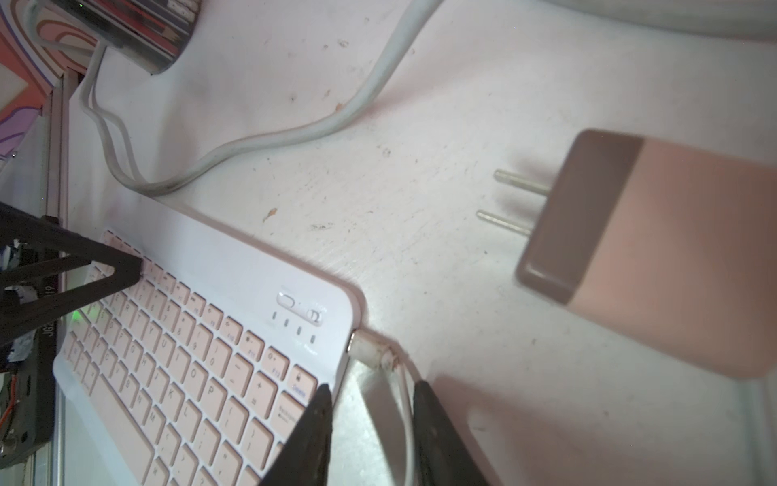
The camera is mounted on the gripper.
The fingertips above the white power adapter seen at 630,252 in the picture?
no
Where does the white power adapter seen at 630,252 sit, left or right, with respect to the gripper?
right
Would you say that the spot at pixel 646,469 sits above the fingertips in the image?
no
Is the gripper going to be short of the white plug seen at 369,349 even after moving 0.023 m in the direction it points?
no
